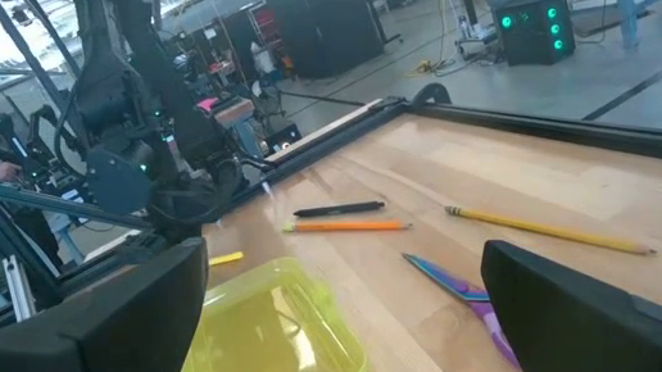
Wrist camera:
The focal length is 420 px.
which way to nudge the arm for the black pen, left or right right
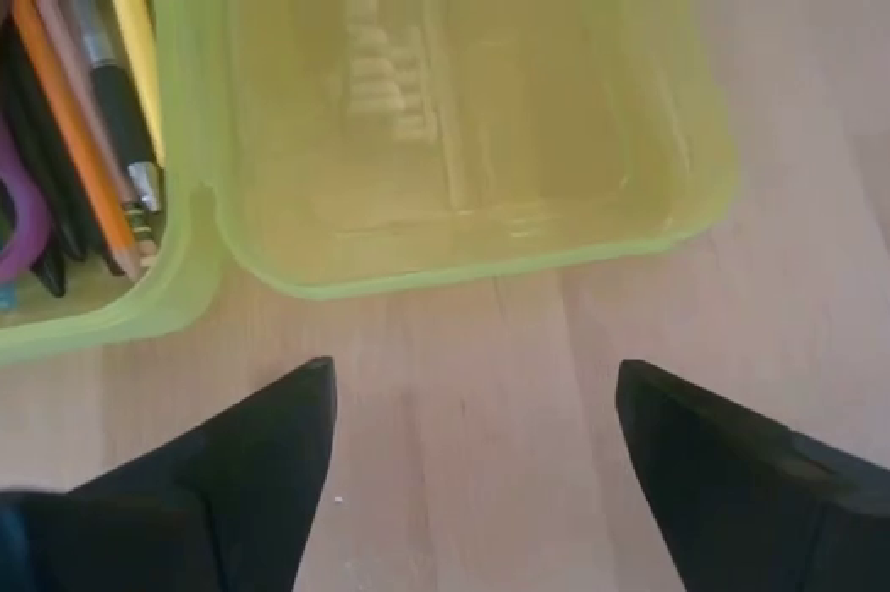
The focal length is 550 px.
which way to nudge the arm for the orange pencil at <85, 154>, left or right left
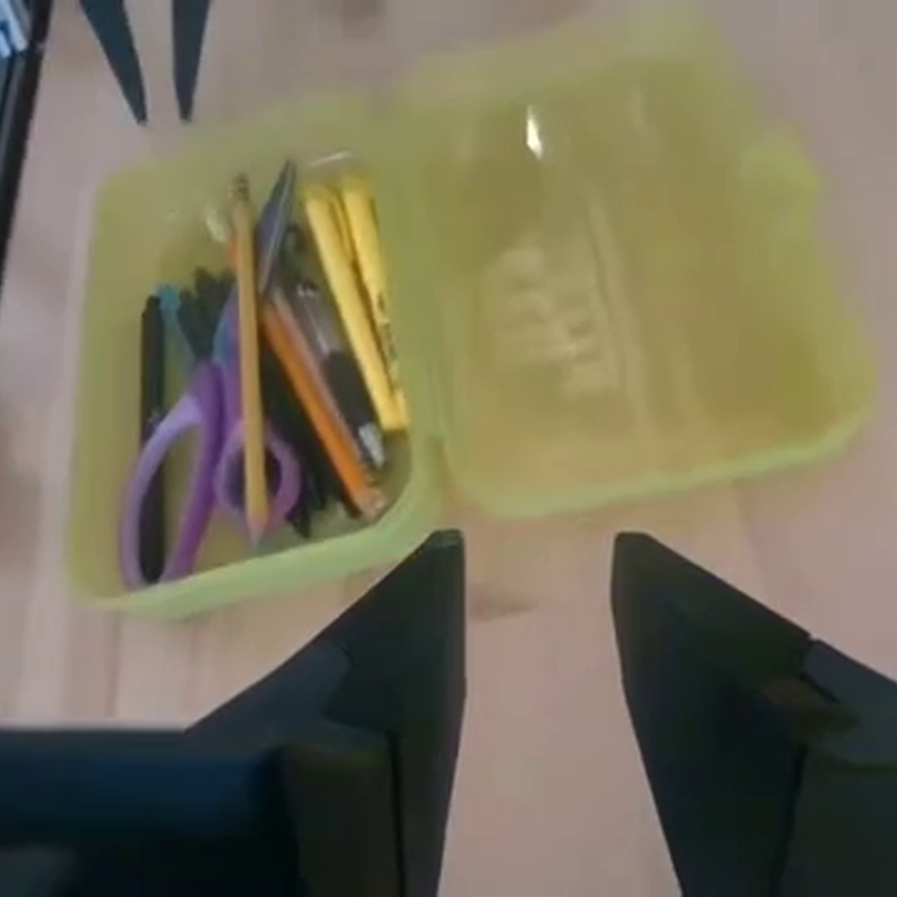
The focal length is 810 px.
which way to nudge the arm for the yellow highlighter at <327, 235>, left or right left
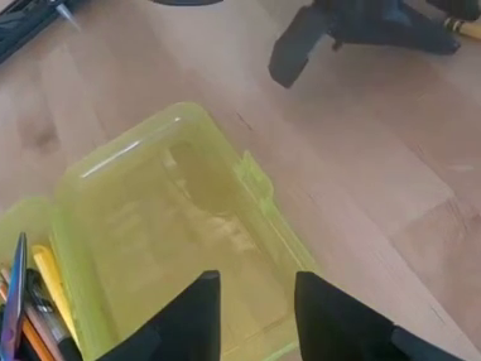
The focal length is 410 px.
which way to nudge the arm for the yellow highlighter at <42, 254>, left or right left
